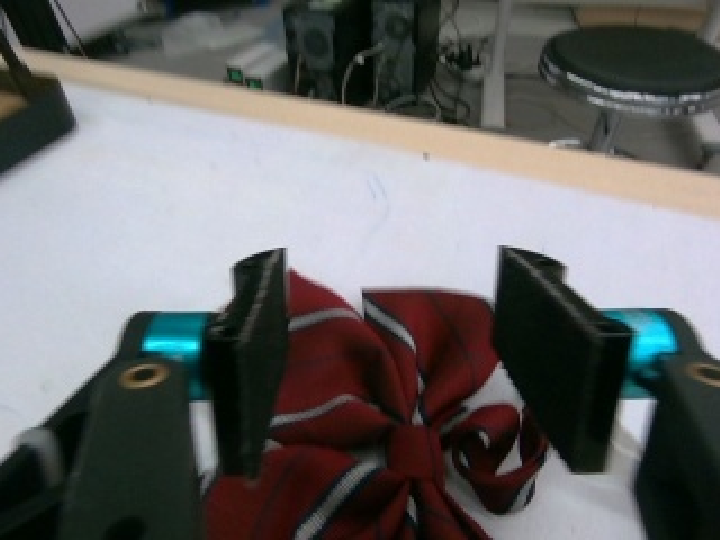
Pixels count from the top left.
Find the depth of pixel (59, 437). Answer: 6.3 cm
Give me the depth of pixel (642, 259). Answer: 20.9 cm
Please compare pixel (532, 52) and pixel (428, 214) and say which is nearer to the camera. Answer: Pixel (428, 214)
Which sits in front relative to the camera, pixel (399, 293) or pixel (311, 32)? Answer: Pixel (399, 293)
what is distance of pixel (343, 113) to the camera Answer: 34.5 cm
